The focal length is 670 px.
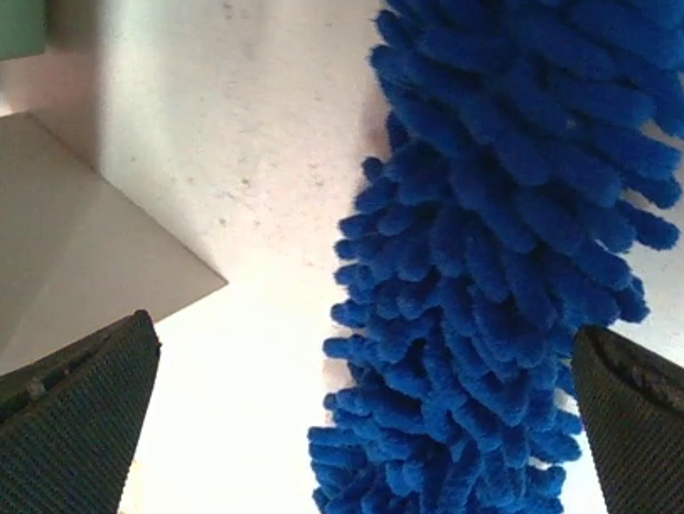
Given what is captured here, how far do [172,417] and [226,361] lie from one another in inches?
2.88

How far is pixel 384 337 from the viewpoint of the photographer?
0.589 feet

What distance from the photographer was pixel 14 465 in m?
0.093

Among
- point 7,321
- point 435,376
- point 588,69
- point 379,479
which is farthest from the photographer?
point 7,321

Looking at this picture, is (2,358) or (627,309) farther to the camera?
(2,358)

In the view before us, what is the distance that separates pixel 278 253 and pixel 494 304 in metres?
0.127

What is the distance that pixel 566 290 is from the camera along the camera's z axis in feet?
0.470

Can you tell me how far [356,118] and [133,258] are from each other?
12.1 cm

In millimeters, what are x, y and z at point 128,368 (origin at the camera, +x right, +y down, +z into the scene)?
(-43, 22, 135)

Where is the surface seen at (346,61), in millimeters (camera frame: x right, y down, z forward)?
(1, -62, 211)

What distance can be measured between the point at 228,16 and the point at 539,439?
0.172 m

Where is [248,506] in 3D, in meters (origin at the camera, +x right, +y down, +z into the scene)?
(-0.049, 0.130, 0.349)

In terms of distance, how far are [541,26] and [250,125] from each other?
0.460 feet

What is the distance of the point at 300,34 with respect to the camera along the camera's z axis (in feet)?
0.715

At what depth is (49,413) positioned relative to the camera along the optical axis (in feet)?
0.337

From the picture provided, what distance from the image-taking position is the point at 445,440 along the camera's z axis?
0.186 m

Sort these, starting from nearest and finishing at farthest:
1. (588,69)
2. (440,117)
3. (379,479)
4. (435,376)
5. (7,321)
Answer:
(588,69) < (440,117) < (435,376) < (379,479) < (7,321)

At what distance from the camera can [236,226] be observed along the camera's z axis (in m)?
0.273

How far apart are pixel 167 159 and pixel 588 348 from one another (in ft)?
0.660

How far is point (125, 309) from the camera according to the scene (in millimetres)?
261

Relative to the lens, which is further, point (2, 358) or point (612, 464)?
point (2, 358)

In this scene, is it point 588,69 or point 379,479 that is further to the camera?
point 379,479

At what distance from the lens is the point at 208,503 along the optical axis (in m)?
0.375
